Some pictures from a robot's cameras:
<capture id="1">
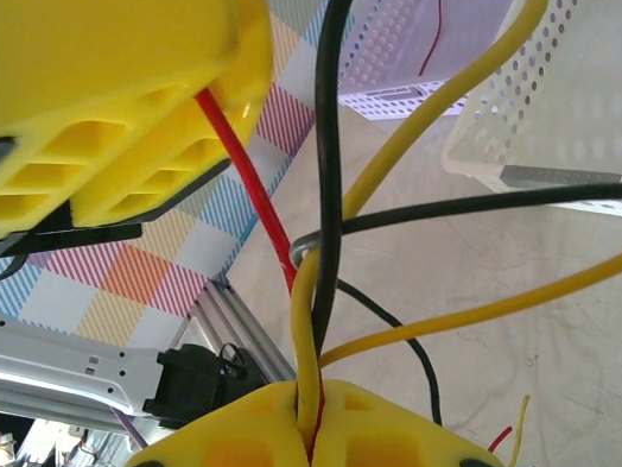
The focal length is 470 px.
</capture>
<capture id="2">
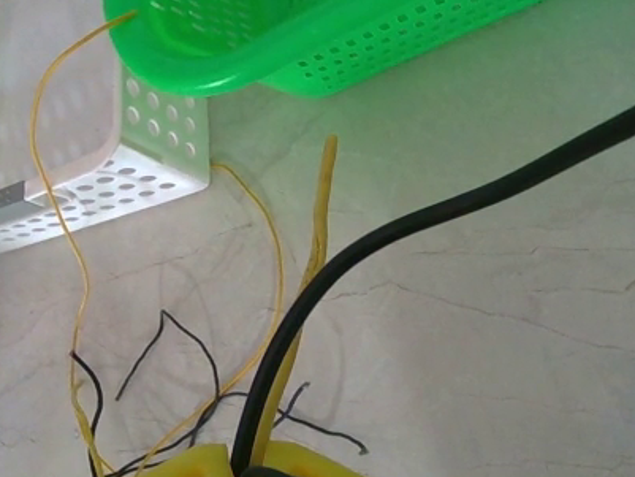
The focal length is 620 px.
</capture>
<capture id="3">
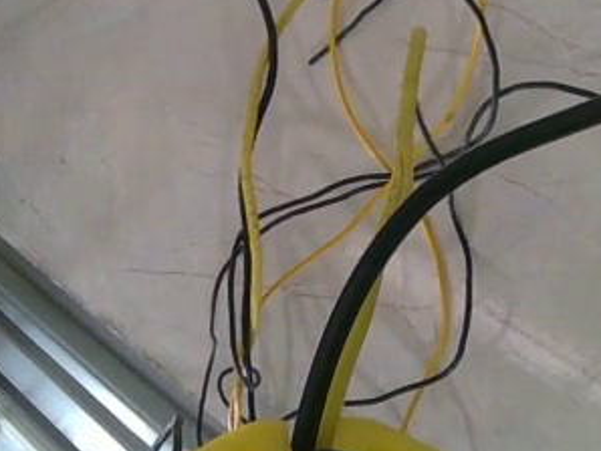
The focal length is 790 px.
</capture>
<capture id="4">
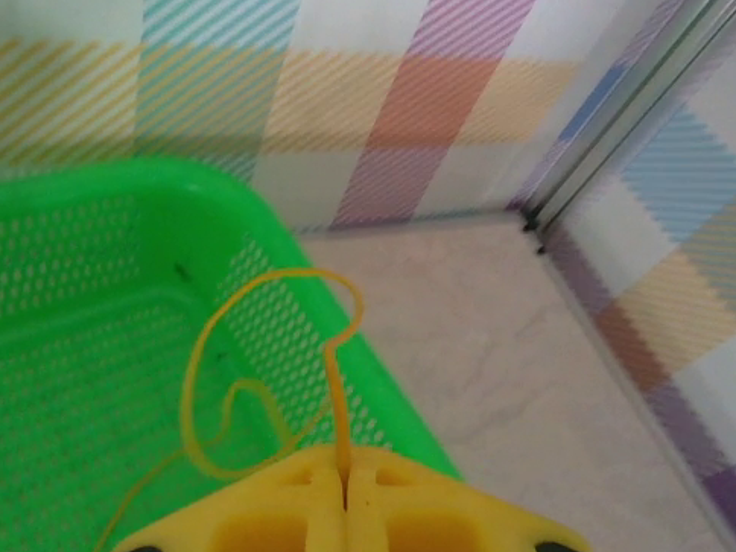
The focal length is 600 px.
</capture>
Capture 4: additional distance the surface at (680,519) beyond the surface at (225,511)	15 inches
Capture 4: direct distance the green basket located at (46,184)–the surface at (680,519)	20 inches
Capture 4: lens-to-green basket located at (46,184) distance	13 inches
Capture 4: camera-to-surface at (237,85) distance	14 inches
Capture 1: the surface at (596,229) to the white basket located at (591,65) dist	6 inches
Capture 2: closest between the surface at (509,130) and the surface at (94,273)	the surface at (509,130)
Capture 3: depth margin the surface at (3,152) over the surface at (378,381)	4 inches
